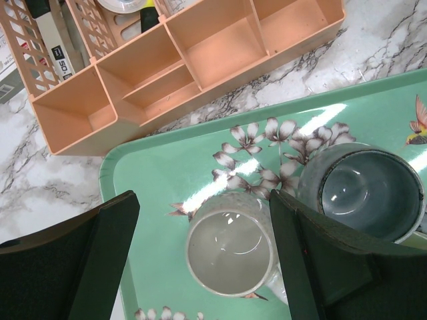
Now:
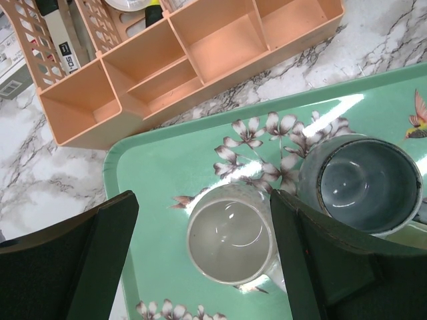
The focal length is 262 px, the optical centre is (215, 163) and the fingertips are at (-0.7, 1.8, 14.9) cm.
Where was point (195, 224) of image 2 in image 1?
[195, 234]
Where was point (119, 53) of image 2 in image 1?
[113, 58]
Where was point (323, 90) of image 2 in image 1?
[324, 95]
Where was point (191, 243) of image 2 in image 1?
[190, 253]
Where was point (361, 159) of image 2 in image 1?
[362, 167]
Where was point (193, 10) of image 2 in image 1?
[191, 14]
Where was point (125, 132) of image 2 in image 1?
[121, 138]
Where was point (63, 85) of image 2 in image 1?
[56, 91]
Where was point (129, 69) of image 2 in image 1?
[125, 75]
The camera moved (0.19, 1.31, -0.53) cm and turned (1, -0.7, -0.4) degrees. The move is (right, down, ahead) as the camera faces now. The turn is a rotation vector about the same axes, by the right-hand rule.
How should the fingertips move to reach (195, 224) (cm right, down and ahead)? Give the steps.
Match in image 1: (195, 234)
Lens distortion: small
Without the rotation = (195, 234) rotated by (-1, 0.7, 0.4) degrees = (198, 239)
Disparity in y = 239 - 224 = 15 px
Pixels from centre = 239 - 163 = 76 px
Depth = (focal length * move down - pixels from centre * move ahead) / disparity = (262 * 1.31 - 76 * (-0.53)) / 15 = (343.22 - (-40.28)) / 15 = 383.5 / 15 = 25.6 cm
Right of the camera = (x - centre x) * depth / focal length = (195 - 215) * 25.6 / 262 = -2.0 cm
Down from the camera = (y - centre y) * depth / focal length = (224 - 163) * 25.6 / 262 = 6.0 cm
From the fingertips = (right, down, depth) - fingertips = (-2.0, 6.0, 25.6) - (-0.7, 1.8, 14.9) = (-1.3, 4.2, 10.7) cm
Between the fingers? no
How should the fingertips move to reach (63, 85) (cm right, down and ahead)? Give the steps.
Match in image 1: (56, 91)
Lens distortion: small, but there's too little parallax to triangulate reliably
Depth by eye ≈ 27.9 cm
Right of the camera ≈ -16.5 cm
Down from the camera ≈ -8.5 cm
From the fingertips = (right, down, depth) - fingertips = (-16.5, -8.5, 27.9) - (-0.7, 1.8, 14.9) = (-15.8, -10.3, 13.0) cm
Between the fingers? no
